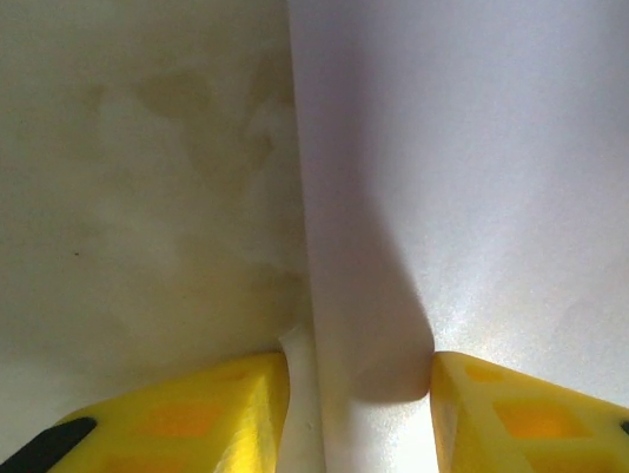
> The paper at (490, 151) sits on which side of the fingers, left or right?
Right
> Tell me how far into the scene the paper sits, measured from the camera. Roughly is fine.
9 cm
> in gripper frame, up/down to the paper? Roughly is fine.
4 cm up
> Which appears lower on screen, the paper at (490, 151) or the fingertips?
The fingertips
